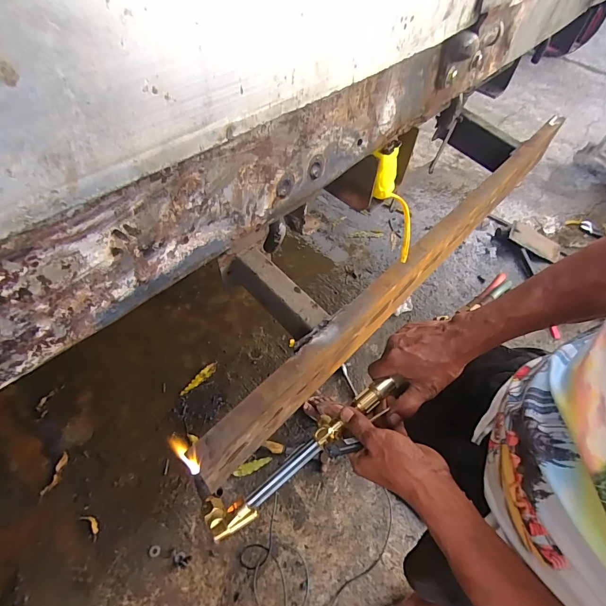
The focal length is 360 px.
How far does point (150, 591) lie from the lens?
94.3cm

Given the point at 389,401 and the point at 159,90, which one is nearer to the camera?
the point at 159,90

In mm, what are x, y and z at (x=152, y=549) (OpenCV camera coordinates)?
(-410, 672, 988)

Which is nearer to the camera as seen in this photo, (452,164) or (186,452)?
(186,452)

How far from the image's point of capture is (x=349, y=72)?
23.4 centimetres

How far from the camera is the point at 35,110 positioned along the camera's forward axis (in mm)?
127

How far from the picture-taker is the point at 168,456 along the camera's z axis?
113.1 cm

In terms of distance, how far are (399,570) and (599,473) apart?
1.06 m

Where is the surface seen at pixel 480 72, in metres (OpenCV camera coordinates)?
(0.216, -0.281, 0.441)

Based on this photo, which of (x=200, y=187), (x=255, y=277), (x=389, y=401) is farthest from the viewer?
(x=255, y=277)

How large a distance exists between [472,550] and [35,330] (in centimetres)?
37.6

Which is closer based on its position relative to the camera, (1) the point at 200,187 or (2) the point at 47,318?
(2) the point at 47,318

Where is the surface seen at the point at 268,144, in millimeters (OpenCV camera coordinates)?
(-23, -107, 244)

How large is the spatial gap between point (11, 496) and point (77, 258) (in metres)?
1.22

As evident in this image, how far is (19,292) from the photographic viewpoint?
0.17 metres

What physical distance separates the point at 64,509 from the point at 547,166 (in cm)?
271.7

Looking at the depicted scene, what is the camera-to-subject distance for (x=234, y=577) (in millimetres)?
983

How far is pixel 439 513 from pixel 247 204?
328 mm

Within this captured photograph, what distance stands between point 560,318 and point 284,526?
3.225 feet

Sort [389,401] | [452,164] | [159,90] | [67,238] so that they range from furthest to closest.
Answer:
[452,164] → [389,401] → [67,238] → [159,90]

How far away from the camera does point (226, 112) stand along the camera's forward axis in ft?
0.60

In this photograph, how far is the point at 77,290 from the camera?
0.20 meters

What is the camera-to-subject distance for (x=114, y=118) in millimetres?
146
